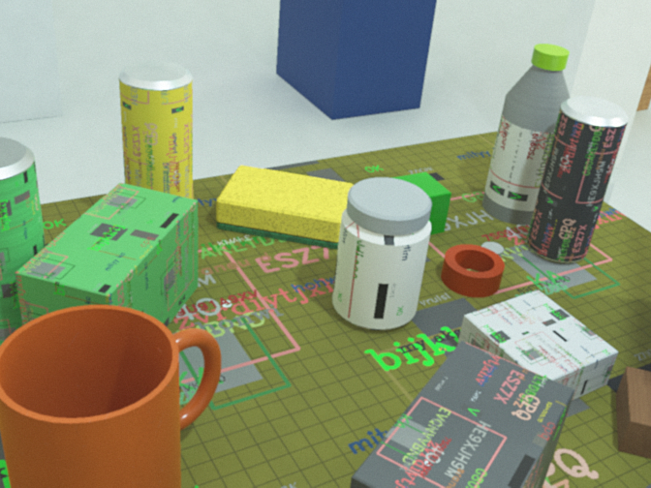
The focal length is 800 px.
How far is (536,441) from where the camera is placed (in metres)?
0.390

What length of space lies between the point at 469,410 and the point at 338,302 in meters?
0.188

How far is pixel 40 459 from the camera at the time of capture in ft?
1.196

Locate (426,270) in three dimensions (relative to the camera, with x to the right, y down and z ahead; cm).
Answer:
(8.2, 2.2, 64.8)

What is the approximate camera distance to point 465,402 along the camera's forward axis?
41.0cm

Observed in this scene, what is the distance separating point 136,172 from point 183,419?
236 millimetres

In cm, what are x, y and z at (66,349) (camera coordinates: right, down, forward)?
(-13.5, 5.5, 42.5)

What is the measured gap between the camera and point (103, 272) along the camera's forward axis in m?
0.481

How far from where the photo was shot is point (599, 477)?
474 mm

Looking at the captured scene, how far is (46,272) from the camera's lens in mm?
477

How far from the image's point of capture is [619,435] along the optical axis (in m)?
0.499

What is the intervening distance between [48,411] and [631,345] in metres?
0.404

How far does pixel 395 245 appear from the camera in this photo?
0.531 m

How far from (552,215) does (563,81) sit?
11.6cm

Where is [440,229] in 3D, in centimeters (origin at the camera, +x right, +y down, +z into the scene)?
(10.0, -1.2, 69.7)

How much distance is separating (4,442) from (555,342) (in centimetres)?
34.0

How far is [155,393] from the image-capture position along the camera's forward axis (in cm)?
36.9
